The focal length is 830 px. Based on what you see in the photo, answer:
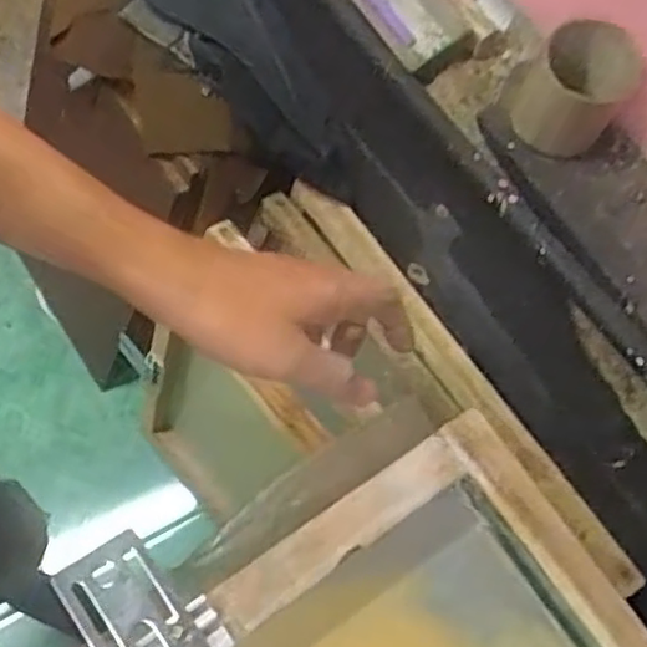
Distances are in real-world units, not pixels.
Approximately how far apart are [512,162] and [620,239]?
0.414ft

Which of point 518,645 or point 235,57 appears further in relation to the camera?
point 235,57

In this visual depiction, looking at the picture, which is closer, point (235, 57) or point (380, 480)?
point (380, 480)

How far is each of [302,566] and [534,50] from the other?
651 millimetres

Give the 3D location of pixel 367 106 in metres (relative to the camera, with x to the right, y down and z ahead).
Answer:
(0.049, -0.253, 1.007)

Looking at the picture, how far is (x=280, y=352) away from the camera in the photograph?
0.401m

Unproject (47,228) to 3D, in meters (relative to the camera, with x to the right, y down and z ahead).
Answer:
(-0.133, -0.046, 0.395)

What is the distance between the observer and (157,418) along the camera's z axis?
142.5cm

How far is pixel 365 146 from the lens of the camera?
1.060 m

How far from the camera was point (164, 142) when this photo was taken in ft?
3.833

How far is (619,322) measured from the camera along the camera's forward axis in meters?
0.795

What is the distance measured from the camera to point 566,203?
0.828 metres

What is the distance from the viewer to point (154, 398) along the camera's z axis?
1448 mm

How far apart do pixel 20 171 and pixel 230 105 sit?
0.740 m

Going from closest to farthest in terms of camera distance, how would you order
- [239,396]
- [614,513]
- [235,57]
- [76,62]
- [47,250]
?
[47,250] < [614,513] < [235,57] < [76,62] < [239,396]

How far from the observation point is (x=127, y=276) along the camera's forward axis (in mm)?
392

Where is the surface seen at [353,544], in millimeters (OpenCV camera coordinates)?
(17, 123, 458)

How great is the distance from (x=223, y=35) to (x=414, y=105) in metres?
0.288

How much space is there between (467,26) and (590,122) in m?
0.185

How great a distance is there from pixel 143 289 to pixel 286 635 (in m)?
0.222

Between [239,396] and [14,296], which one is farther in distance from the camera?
[14,296]

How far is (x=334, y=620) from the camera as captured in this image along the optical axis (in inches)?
18.91

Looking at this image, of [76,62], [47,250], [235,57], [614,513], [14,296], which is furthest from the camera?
[14,296]
